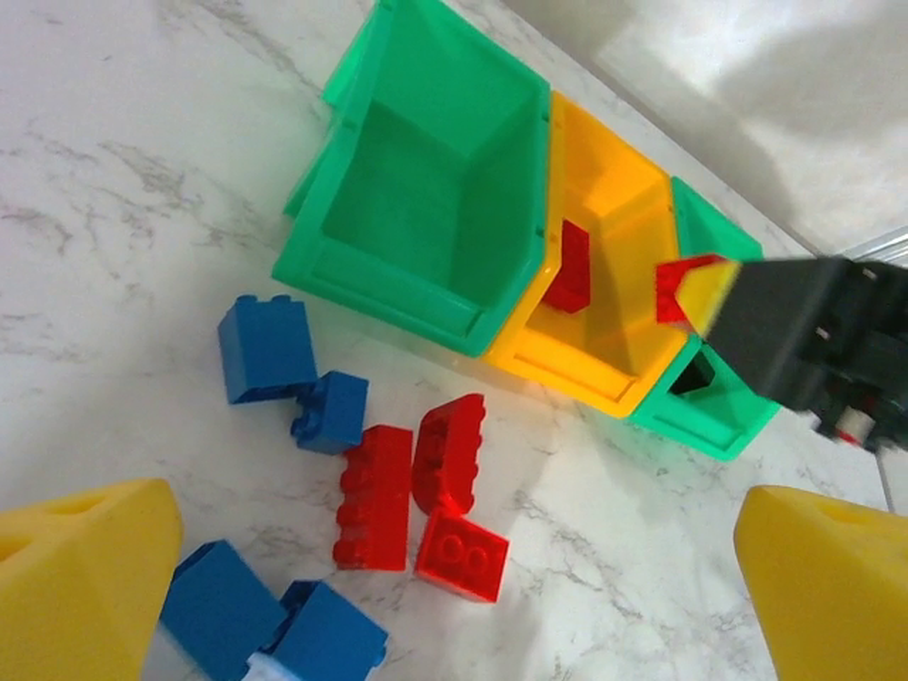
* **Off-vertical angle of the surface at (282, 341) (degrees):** 89°
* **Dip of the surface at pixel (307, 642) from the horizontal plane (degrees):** 1°
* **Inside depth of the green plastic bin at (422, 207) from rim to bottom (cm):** 8cm
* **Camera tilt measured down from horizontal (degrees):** 49°
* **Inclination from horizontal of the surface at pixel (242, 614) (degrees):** 1°
